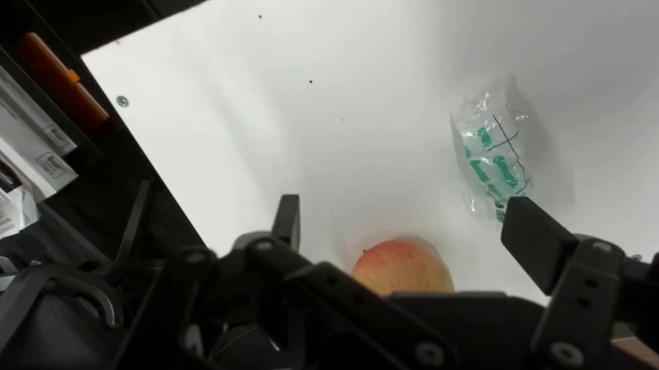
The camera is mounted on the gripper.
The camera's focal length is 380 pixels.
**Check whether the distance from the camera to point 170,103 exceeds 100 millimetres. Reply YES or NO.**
YES

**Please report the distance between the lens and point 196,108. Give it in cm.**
Looks like 23.7 centimetres.

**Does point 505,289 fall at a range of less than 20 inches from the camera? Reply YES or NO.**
YES

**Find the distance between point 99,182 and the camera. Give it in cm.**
118.9 centimetres, roughly.

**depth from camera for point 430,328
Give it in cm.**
7.4 centimetres or so.

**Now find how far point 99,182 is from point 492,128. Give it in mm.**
Somewhere around 1277 millimetres.

